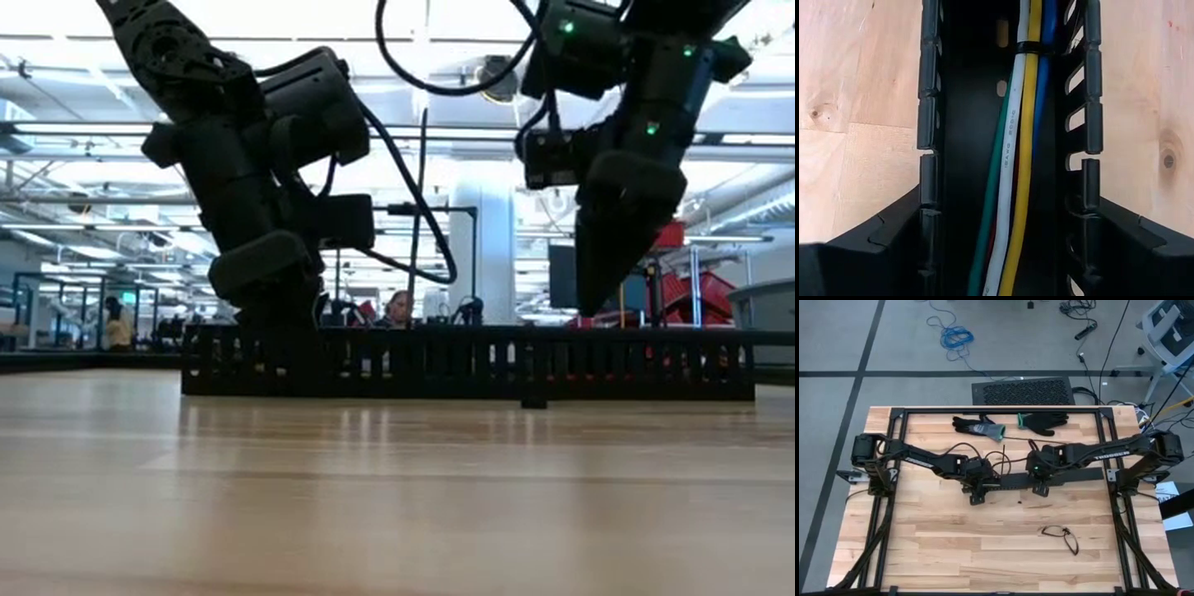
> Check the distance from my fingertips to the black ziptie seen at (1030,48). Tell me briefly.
0.060 m in a straight line.
